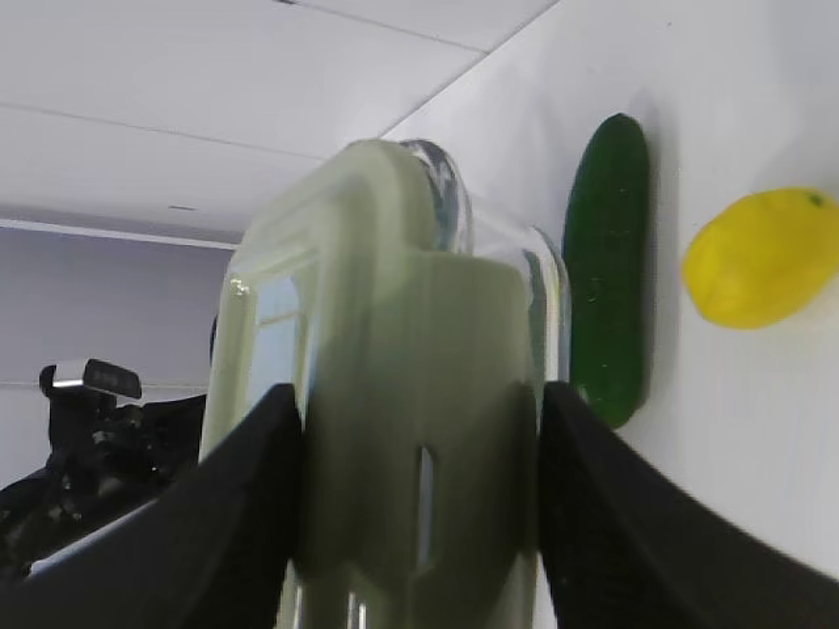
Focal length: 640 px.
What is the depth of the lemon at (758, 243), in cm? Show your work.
Real size ≈ 4.7 cm
Edges: (732, 204), (801, 307)
Size in the image = √((801 - 732)² + (307 - 204)²) = 124 px
Distance = focal length × real size / size in the image = 640 × 4.7 / 124 = 24.3 cm
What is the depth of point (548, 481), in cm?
11.0
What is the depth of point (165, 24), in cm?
52.1
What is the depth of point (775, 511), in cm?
27.2
